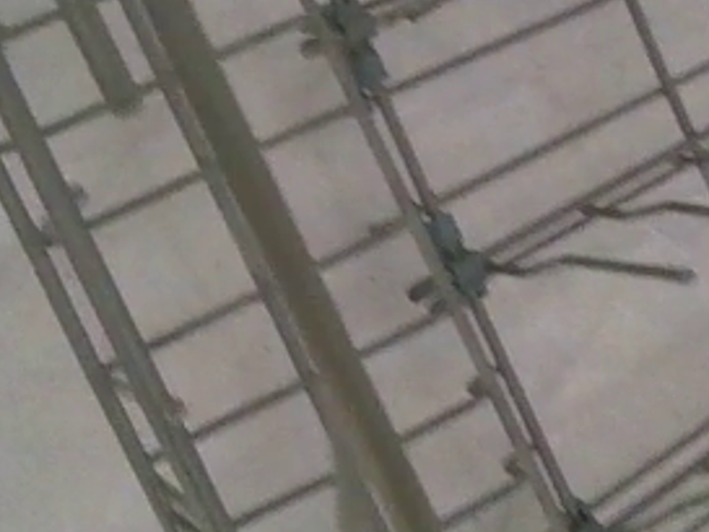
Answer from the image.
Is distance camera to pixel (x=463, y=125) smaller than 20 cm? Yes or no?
No.

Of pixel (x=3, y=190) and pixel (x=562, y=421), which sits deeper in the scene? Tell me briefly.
Pixel (x=562, y=421) is further away.

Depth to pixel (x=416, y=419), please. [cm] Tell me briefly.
Around 35.7 cm.

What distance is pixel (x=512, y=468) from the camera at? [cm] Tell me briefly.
36.6 cm.

